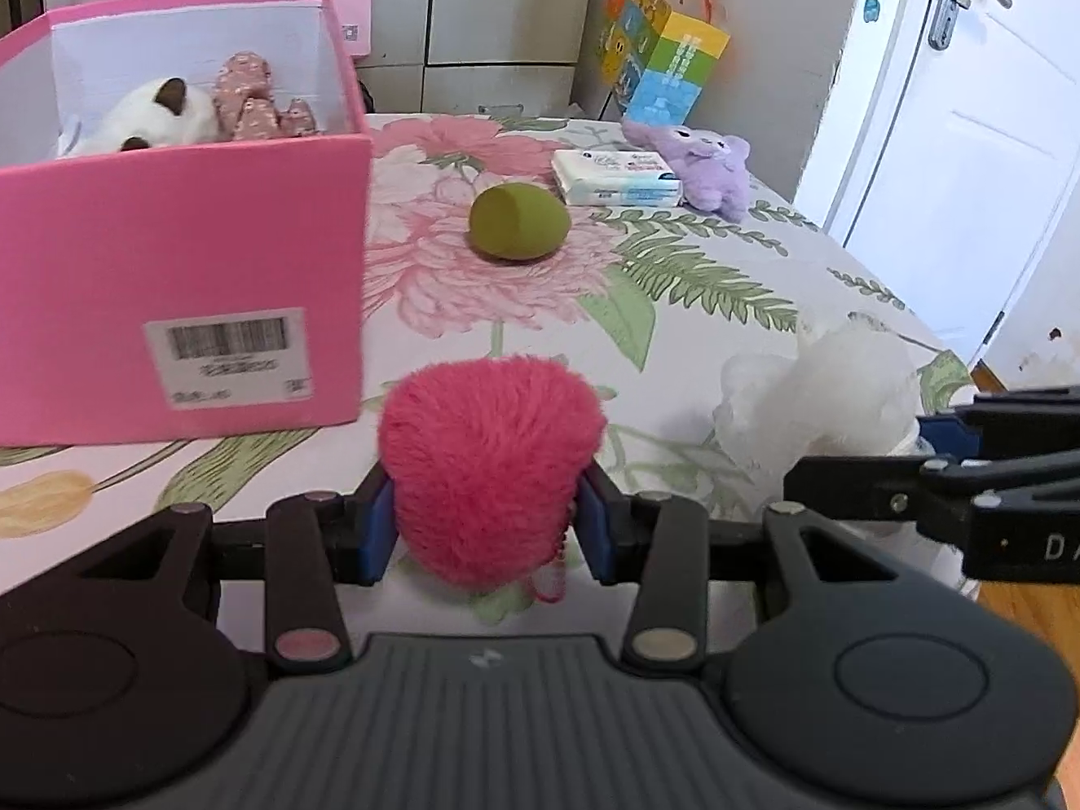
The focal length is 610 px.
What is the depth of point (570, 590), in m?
0.17
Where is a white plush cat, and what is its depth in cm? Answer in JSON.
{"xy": [157, 122], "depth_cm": 26.2}
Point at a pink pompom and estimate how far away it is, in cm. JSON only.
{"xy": [487, 456], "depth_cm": 13.0}
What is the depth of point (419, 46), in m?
1.06
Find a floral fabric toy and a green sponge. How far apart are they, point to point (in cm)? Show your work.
Floral fabric toy: pixel (251, 90), depth ~ 30.4 cm
Green sponge: pixel (520, 222), depth ~ 30.1 cm
Difference across the image ~ 16.8 cm
Depth difference = 30.4 - 30.1 = 0.3 cm
Total distance = sqrt(difference across the image**2 + depth difference**2) = sqrt(16.8**2 + 0.3**2) = 16.8 cm
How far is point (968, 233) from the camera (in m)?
0.89
